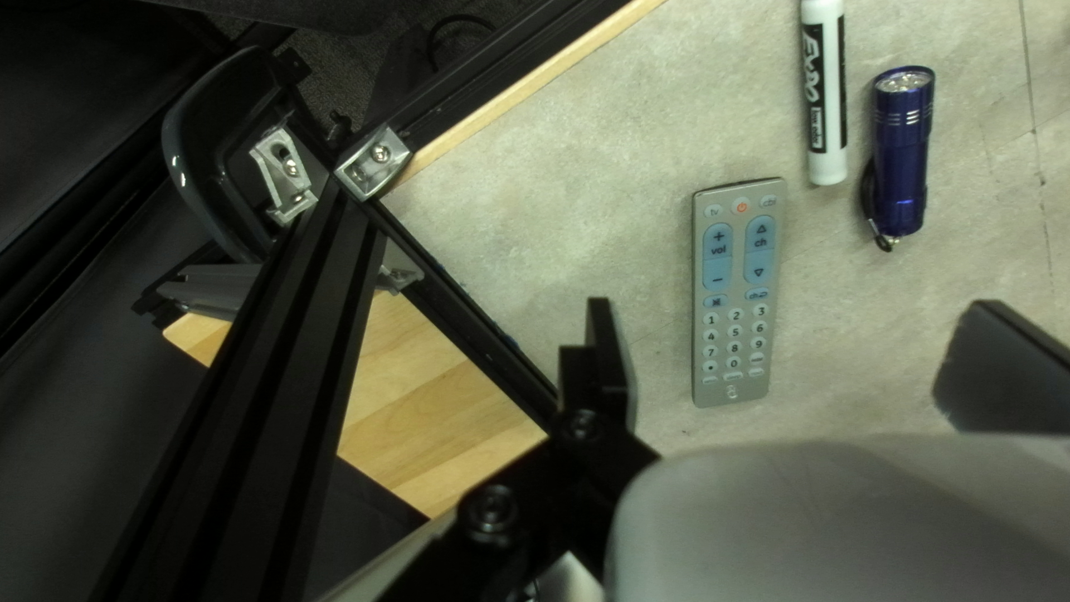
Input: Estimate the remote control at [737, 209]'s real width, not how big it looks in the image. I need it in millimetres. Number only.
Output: 48
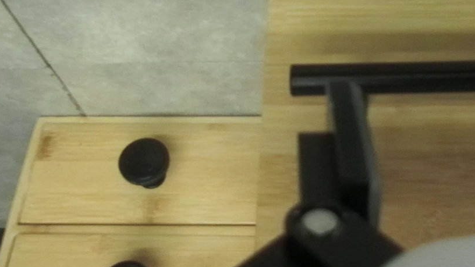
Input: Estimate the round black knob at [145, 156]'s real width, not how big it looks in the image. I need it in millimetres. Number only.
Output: 31
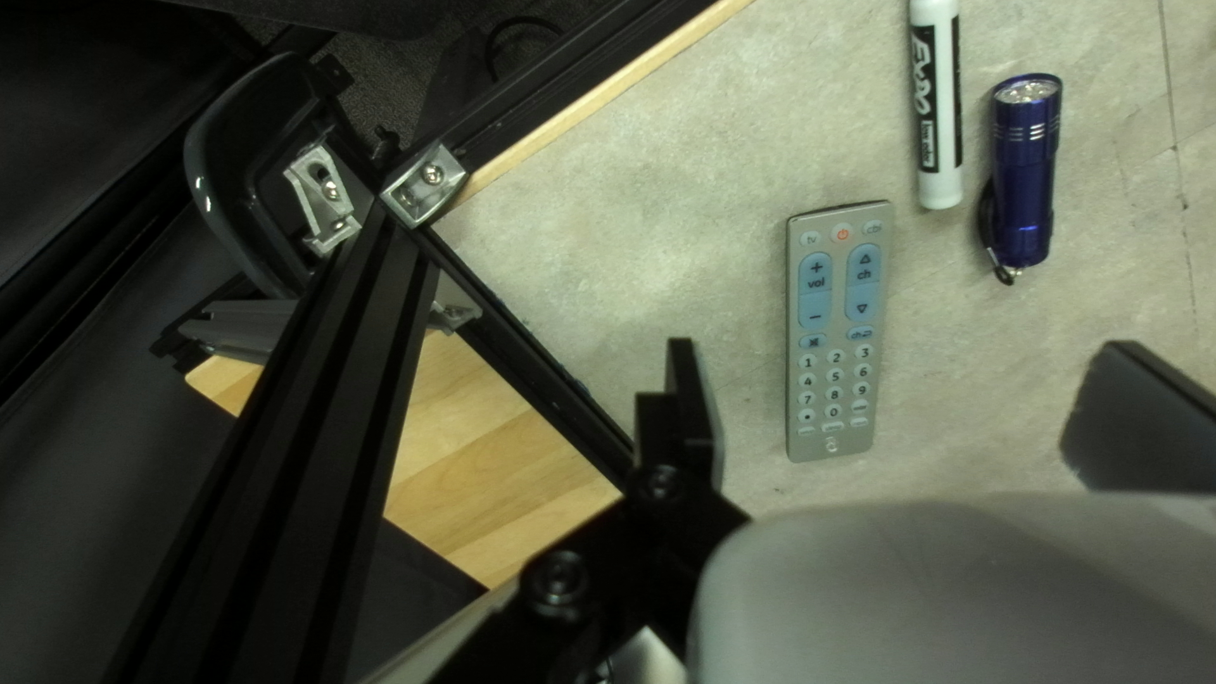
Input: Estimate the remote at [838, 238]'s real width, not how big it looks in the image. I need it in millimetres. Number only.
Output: 47
